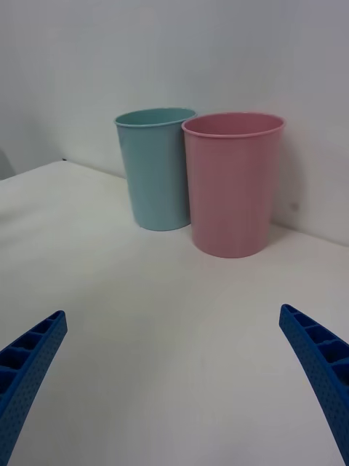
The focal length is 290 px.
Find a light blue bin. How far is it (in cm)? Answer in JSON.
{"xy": [153, 153], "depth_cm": 52.1}
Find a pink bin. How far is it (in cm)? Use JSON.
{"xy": [233, 172], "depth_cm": 43.2}
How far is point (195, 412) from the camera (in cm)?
31.0
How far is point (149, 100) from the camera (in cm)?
68.5
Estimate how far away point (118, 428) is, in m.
0.301
